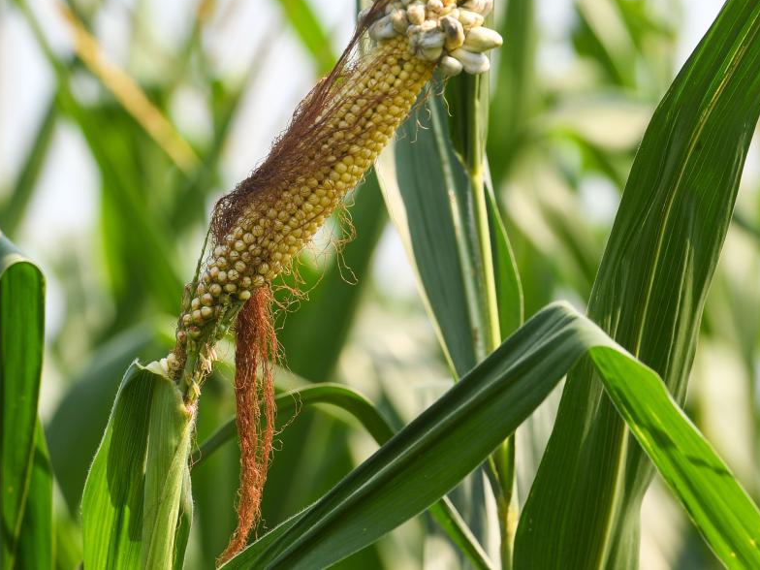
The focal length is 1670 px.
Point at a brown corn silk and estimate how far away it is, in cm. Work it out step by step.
Position in the image: (250, 409)
Endpoints: (237, 553), (262, 287)
Span in pixels = √((262 − 237)² + (553 − 287)²) = 267 px
True span ≈ 10.2 cm
Depth = focal length × true span ÷ span in pixels = 1670 × 10.2 ÷ 267 = 63.8 cm
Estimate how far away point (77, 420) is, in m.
0.928
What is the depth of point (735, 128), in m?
0.608
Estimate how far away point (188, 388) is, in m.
0.591
